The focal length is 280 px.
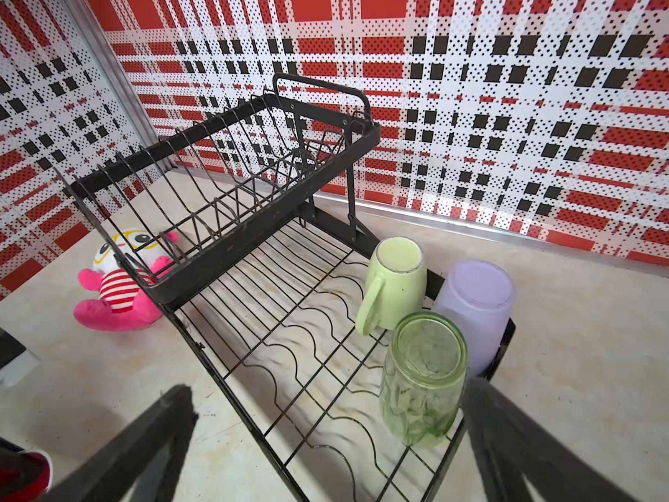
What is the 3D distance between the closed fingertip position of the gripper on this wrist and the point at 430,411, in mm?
195

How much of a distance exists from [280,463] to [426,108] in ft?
1.719

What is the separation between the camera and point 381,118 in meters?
0.525

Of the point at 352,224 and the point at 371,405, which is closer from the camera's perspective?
the point at 371,405

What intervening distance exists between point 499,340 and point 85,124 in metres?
0.904

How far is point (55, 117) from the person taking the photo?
583 mm

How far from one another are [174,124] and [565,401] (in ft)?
3.050

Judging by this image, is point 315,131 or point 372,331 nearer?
point 372,331

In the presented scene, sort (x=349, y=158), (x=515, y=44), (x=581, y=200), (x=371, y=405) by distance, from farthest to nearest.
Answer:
(x=581, y=200), (x=515, y=44), (x=371, y=405), (x=349, y=158)

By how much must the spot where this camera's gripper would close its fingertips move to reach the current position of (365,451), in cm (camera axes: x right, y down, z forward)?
(3.7, 16.2, 22.6)

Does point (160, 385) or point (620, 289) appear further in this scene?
point (620, 289)

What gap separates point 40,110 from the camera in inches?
21.94

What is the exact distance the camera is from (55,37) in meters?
0.551

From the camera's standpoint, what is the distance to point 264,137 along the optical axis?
2.149ft

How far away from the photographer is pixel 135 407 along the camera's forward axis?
0.375 metres

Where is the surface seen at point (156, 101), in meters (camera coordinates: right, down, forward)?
(-0.452, -0.355, 0.691)

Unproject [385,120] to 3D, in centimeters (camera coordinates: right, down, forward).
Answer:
(9.4, -22.8, 52.6)

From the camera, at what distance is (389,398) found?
0.281 meters

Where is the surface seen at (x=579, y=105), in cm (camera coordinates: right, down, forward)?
(33.9, -18.9, 39.8)

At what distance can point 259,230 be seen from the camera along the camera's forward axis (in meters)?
0.232

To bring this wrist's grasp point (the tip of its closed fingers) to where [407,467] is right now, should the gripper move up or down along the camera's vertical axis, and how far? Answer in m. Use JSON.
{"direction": "down", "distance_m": 0.169}

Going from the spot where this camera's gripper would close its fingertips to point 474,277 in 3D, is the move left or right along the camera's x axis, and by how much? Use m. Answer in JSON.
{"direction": "right", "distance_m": 0.144}

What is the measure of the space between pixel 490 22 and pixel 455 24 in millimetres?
44

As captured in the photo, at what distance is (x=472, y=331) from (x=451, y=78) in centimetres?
36.1

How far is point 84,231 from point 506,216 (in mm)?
971

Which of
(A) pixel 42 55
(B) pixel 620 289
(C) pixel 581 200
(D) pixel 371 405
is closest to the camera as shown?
(D) pixel 371 405

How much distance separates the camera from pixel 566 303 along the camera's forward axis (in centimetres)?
43.8
